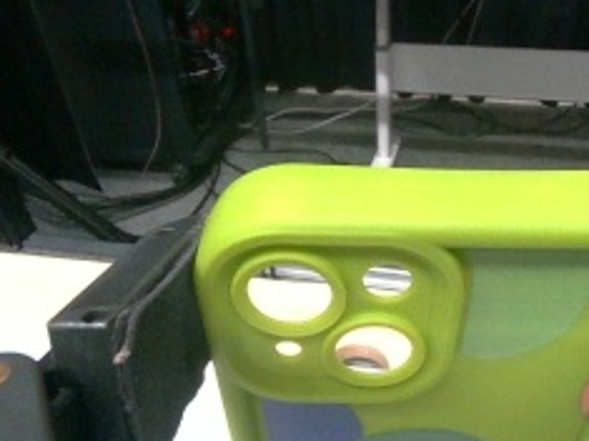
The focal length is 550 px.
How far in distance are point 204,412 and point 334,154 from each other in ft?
5.173

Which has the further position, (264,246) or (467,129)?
(467,129)

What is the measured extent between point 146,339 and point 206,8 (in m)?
2.052

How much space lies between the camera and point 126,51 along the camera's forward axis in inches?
56.70

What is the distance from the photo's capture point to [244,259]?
0.258ft

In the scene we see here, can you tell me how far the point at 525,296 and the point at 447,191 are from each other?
0.020 m

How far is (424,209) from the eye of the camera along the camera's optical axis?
0.240 feet

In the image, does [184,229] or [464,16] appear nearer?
[184,229]

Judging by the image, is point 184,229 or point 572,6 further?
point 572,6

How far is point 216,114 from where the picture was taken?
1.891 meters

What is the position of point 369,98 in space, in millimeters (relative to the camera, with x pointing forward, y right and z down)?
(2203, 310, -497)

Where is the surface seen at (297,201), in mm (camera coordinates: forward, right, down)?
(77, 1, -3)

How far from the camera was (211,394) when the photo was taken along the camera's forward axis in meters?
0.378

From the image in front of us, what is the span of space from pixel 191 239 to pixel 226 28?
79.67 inches

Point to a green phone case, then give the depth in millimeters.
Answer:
[434,344], 80 millimeters

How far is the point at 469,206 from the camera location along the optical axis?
0.239ft

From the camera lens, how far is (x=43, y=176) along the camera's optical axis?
1.557 metres

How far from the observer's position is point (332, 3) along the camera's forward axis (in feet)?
6.652
